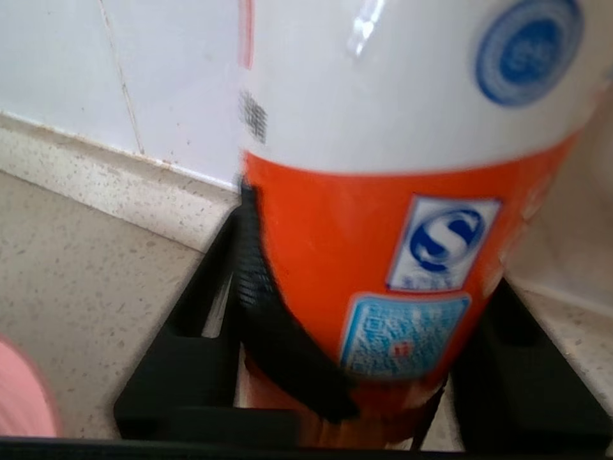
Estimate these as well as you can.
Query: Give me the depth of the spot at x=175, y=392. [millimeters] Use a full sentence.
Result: Judging by eye, the spot at x=175, y=392 is 69 millimeters from the camera.
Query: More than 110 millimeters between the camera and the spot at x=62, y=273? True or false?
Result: true
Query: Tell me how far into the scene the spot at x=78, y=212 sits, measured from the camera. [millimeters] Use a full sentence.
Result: The estimated depth of the spot at x=78, y=212 from the camera is 308 millimeters.
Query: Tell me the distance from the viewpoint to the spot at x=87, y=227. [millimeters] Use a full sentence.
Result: The spot at x=87, y=227 has a depth from the camera of 296 millimeters.
